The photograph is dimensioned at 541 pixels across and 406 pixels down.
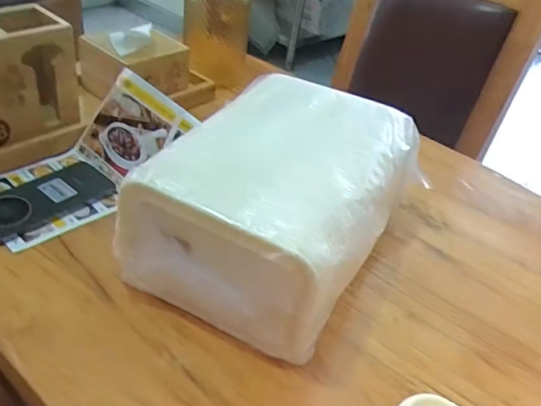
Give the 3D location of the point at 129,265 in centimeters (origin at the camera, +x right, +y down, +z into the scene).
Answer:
(-13.5, 6.0, 49.0)

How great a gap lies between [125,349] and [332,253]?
0.664 ft

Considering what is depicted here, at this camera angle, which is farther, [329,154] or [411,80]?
[411,80]

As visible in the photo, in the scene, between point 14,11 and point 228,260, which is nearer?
point 228,260

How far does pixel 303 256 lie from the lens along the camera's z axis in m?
0.402

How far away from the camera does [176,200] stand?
16.85 inches

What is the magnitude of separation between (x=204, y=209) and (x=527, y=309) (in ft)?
1.287

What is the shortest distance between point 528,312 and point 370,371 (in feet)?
0.722

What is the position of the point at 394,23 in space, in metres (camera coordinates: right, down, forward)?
(0.300, -0.436, 1.286)

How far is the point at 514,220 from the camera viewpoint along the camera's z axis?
2.403 ft

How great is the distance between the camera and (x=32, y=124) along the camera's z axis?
644 mm

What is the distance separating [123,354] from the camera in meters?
0.448

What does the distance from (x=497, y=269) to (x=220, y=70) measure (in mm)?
538

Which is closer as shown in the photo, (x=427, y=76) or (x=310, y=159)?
(x=310, y=159)

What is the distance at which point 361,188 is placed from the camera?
1.591 ft

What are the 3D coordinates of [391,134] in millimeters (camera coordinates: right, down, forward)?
(131, -75, 574)

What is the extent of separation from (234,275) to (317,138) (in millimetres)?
178

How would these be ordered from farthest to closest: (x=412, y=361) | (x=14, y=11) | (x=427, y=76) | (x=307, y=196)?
(x=427, y=76)
(x=14, y=11)
(x=412, y=361)
(x=307, y=196)

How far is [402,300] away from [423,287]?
38mm

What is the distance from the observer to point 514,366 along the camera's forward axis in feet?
1.724

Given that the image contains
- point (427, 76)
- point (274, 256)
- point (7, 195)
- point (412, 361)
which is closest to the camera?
point (274, 256)

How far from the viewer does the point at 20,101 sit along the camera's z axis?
618mm

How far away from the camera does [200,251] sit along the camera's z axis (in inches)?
17.77
